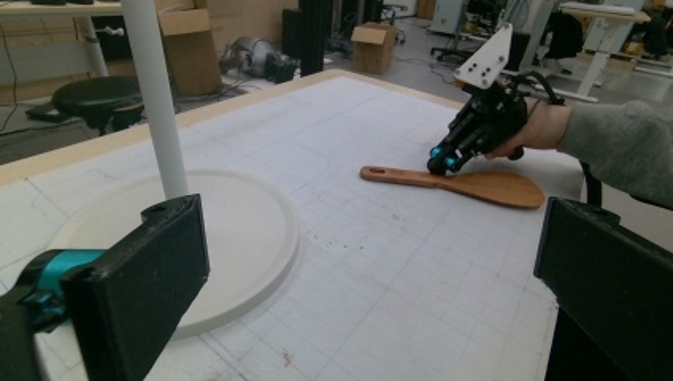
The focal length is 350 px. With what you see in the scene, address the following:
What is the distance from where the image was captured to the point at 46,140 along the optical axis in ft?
5.612

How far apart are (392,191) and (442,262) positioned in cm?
11.8

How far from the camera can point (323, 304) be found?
10.66 inches

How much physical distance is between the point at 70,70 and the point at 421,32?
4.629m

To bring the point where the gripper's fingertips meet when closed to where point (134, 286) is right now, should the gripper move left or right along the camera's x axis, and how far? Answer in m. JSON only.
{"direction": "left", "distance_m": 0.044}

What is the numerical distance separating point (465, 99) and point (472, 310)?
108.95 inches

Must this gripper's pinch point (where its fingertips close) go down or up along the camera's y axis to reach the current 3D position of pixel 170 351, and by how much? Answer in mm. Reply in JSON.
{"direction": "down", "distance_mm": 100}

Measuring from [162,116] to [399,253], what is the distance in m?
0.230

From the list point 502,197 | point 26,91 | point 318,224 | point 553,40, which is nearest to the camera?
point 318,224

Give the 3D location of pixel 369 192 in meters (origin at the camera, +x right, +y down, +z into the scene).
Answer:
(0.038, 0.003, 0.407)

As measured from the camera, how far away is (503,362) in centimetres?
24.3

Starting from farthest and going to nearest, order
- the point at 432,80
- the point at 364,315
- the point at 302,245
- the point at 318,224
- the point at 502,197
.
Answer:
the point at 432,80 > the point at 502,197 > the point at 318,224 > the point at 302,245 > the point at 364,315

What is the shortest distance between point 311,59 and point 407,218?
148.1 centimetres

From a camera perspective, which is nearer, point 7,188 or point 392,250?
point 392,250

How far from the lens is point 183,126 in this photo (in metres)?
0.512

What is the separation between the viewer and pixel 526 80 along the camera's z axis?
0.406 m

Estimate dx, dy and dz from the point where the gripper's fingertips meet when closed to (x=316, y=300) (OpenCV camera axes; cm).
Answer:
(-2.6, 8.0, 15.9)

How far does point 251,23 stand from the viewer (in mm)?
3001

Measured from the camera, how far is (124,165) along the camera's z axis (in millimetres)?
410

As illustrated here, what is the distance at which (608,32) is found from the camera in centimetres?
315.4

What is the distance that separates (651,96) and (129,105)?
439.3cm

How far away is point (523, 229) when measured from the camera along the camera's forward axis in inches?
14.70

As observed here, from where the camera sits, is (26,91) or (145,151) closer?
(145,151)

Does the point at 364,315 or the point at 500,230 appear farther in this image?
the point at 500,230

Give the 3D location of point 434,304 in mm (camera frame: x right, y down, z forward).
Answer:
(79, 93, 280)

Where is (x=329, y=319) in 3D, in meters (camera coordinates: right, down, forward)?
(-0.006, 0.098, 0.259)

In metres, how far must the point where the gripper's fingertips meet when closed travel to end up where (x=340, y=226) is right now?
0.240
